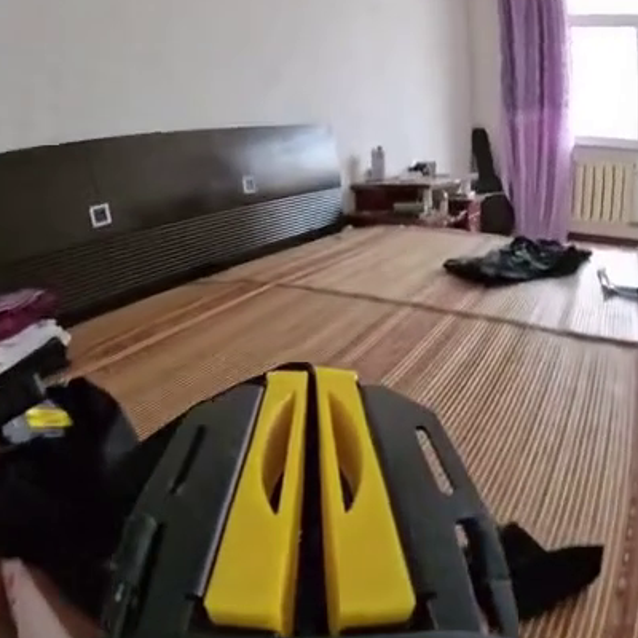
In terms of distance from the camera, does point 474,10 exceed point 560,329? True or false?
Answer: True
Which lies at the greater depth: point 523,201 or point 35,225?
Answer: Point 523,201
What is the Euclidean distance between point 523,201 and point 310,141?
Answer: 253 cm
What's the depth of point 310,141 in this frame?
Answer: 218 cm
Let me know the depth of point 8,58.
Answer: 107 cm
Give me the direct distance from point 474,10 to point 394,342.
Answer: 411 cm
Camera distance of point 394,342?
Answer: 97 cm
